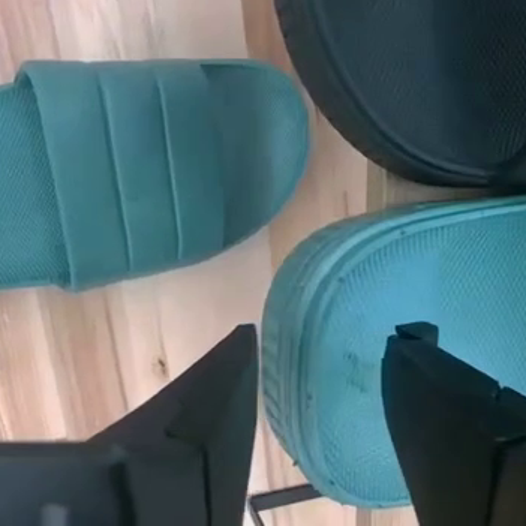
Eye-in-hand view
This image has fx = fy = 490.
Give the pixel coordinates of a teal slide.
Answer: (x=511, y=331)
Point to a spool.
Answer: Not visible.
